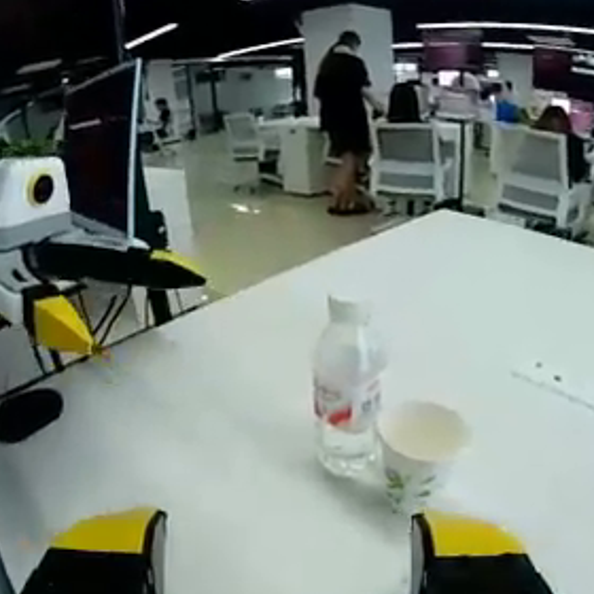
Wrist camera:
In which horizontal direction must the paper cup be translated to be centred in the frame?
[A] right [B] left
B
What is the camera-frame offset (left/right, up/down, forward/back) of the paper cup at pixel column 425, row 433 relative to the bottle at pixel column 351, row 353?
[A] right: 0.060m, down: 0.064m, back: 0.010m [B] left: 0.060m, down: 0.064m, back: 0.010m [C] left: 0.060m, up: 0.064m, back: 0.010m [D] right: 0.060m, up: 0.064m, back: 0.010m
A
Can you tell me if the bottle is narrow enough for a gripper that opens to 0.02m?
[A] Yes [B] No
B
